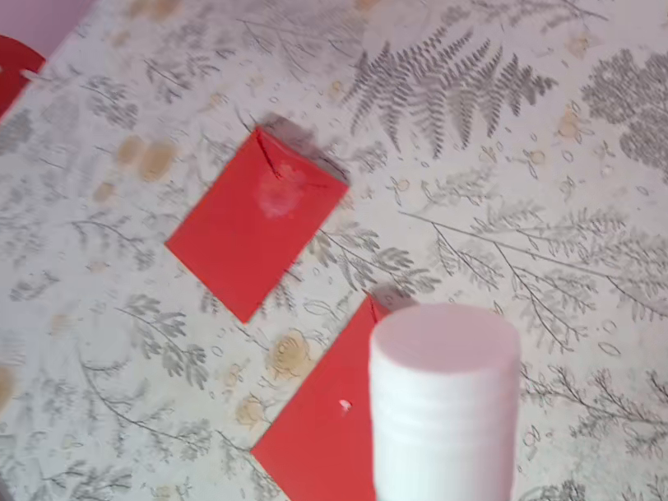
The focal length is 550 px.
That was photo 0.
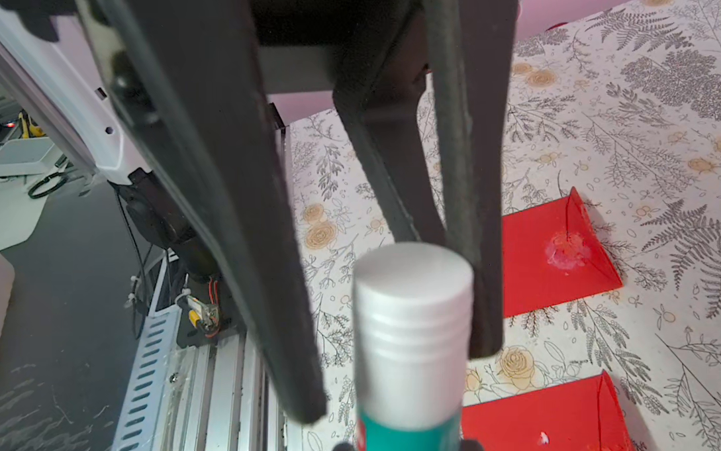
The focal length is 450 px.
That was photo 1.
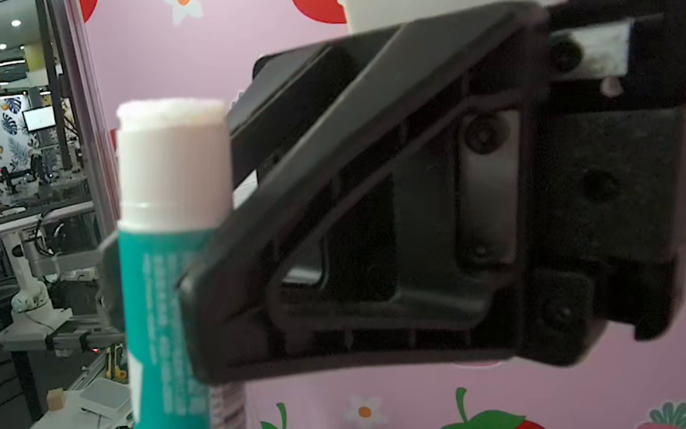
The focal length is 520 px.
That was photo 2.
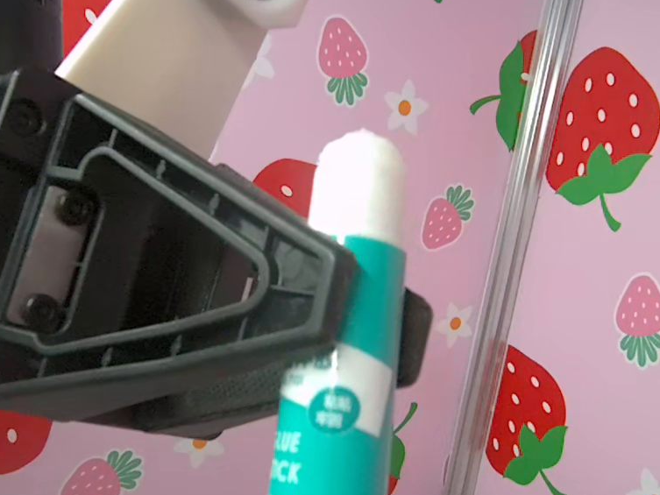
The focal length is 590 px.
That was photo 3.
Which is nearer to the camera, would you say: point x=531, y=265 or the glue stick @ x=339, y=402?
the glue stick @ x=339, y=402

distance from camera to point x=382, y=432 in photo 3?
about 0.103 metres

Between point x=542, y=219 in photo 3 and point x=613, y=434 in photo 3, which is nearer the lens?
point x=613, y=434 in photo 3

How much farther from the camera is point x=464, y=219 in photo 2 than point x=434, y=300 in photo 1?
0.053 metres

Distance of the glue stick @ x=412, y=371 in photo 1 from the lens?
about 0.070 metres

